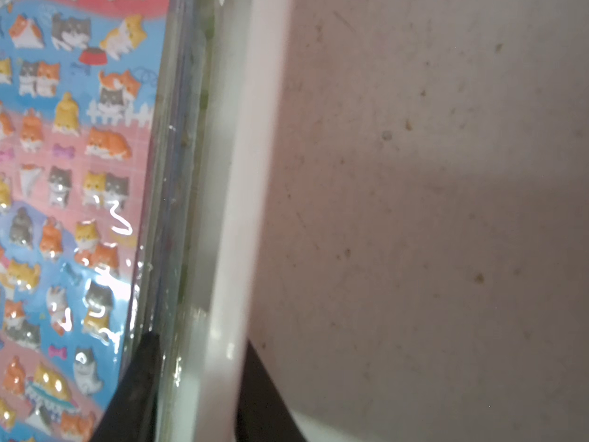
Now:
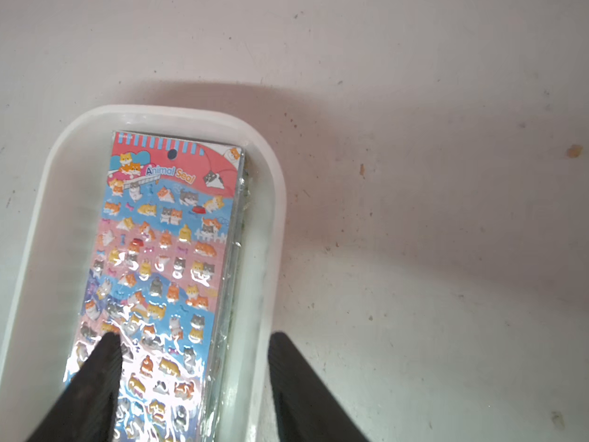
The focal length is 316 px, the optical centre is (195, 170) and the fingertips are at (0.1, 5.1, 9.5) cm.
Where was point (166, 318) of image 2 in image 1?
[41, 289]
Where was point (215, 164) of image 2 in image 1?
out of view
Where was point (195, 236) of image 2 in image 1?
[88, 118]
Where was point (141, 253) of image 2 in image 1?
out of view
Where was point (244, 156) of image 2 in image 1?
out of view
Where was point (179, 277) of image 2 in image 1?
[60, 207]
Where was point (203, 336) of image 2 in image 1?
[110, 327]
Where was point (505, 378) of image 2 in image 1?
out of view
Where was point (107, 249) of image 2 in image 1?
out of view
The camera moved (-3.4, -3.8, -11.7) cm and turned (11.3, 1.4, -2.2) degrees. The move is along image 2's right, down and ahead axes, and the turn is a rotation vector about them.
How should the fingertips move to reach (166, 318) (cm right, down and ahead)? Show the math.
Match in image 1: (41, 289)
Lens distortion: small
Corrected for the turn = (41, 289) rotated by (-11.3, -1.4, 2.2) degrees = (9, 362)
Parallax in x = 9 − 166 = -157 px
Pixels from centre = 9 − 195 = -186 px
Depth = (focal length × move right − pixels from centre × move ahead) ÷ parallax = (316 × (-3.4) − (-186) × (-11.7)) ÷ (-157) = (-1074.4 − 2176.2) ÷ (-157) = -3250.6 ÷ (-157) = 20.7 cm
Right of the camera ≈ -1.9 cm
Down from the camera ≈ 9.0 cm
Offset = (right, down, depth) − fingertips = (-1.9, 9.0, 20.7) − (0.1, 5.1, 9.5) = (-2.0, 3.9, 11.2) cm
Between the fingers? no
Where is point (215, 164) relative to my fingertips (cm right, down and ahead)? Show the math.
Match in image 1: out of view, so can't triangulate
Depth by eye ≈ 21.6 cm
Right of the camera = (x − centre x) × depth ÷ focal length = (215 − 195) × 21.6 ÷ 316 = 1.4 cm
Down from the camera = (y − centre y) × depth ÷ focal length = (164 − 170) × 21.6 ÷ 316 = -0.4 cm
Offset = (right, down, depth) − fingertips = (1.4, -0.4, 21.6) − (0.1, 5.1, 9.5) = (1.3, -5.5, 12.1) cm
Between the fingers? no
